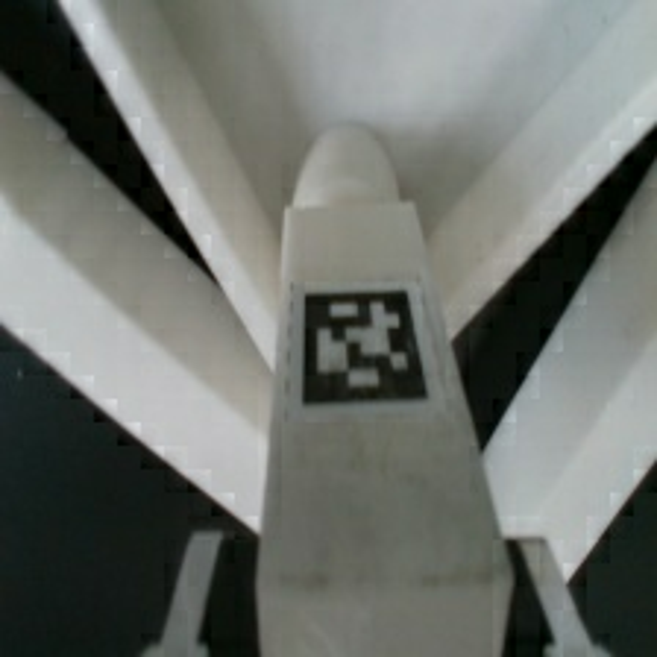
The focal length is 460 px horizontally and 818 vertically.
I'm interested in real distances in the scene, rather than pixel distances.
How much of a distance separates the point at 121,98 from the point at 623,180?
0.142m

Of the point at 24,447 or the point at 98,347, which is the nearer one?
the point at 98,347

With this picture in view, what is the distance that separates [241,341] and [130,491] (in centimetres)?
7.0

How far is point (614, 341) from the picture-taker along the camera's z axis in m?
0.132

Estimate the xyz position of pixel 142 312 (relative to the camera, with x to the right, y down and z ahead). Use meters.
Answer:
(-0.054, -0.002, 0.131)

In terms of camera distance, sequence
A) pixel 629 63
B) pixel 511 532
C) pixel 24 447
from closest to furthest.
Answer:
pixel 629 63 → pixel 511 532 → pixel 24 447

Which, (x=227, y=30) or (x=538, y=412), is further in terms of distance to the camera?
(x=538, y=412)

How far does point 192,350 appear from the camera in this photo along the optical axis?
0.136 metres

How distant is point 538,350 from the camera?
15.9 cm

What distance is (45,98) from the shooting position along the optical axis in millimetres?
142

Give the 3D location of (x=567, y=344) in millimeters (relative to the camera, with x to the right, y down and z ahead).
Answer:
(75, 4, 149)

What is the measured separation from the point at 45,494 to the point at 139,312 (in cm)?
9.2

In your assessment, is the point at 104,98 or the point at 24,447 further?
the point at 24,447

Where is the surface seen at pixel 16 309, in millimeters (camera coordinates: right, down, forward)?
(-87, -2, 127)

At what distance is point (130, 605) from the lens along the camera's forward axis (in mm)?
204

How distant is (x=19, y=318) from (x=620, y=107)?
0.547 feet

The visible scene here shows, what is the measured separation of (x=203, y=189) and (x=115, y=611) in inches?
5.37

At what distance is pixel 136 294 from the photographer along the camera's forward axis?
133mm

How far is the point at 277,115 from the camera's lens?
0.135 metres

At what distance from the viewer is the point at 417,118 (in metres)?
0.134

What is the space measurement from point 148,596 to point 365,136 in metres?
0.149

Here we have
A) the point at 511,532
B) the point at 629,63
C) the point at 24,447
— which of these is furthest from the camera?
the point at 24,447

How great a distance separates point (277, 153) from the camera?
5.44 inches
